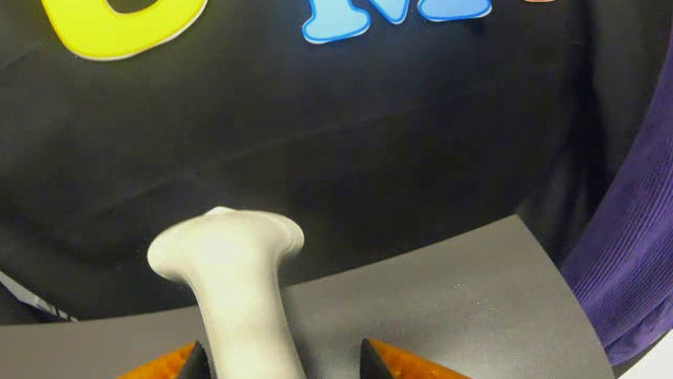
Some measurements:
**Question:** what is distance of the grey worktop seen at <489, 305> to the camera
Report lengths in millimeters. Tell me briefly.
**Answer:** Somewhere near 170 millimetres.

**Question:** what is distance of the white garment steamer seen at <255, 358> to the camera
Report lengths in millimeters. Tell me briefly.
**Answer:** Somewhere near 124 millimetres.

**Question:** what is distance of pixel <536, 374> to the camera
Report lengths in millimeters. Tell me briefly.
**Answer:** Somewhere near 133 millimetres.

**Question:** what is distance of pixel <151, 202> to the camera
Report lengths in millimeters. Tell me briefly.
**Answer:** Somewhere near 569 millimetres.

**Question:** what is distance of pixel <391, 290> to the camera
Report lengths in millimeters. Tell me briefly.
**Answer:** Somewhere near 186 millimetres.

